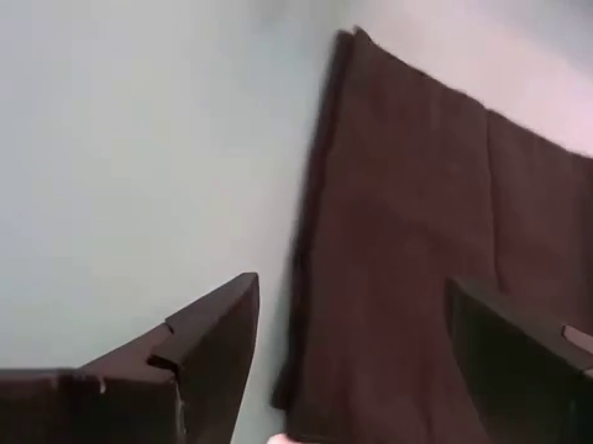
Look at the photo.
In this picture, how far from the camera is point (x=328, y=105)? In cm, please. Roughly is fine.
Approximately 23 centimetres
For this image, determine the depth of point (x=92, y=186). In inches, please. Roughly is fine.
Approximately 6 inches
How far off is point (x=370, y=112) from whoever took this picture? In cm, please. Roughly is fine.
Approximately 24 centimetres
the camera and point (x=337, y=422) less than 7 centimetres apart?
No
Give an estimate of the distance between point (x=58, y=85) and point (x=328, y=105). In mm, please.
Approximately 132 millimetres
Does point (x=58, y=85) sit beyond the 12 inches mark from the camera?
No
